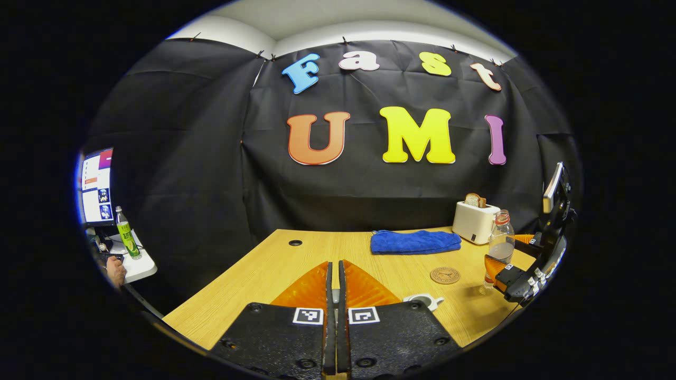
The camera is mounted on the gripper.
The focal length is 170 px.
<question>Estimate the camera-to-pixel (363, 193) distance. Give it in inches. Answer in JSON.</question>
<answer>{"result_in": 27.2}</answer>
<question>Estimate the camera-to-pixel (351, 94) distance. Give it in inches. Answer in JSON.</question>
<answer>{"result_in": 27.1}</answer>
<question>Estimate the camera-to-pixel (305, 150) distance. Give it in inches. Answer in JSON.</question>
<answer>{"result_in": 28.7}</answer>
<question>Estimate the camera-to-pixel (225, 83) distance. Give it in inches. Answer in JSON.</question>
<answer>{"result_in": 22.1}</answer>
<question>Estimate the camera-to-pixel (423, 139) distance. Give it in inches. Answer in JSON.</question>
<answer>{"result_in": 24.7}</answer>
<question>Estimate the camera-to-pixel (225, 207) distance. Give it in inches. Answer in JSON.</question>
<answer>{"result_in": 26.1}</answer>
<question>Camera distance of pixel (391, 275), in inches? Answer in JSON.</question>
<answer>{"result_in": 15.1}</answer>
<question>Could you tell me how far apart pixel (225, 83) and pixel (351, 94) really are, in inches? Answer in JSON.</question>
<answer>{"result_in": 26.6}</answer>
